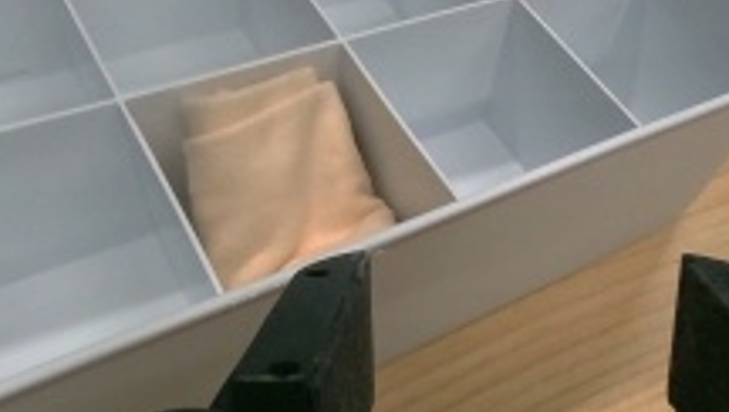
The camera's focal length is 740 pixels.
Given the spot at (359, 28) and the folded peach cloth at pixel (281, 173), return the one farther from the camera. I'd go with the spot at (359, 28).
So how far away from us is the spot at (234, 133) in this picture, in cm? Approximately 18.6 cm.
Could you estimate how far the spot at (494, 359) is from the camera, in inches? Looks like 8.5 in.
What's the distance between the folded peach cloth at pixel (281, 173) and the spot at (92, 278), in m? Around 0.071 m.
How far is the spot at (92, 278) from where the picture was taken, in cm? It's roughly 22.3 cm from the lens.
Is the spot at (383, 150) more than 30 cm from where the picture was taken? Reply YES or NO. NO
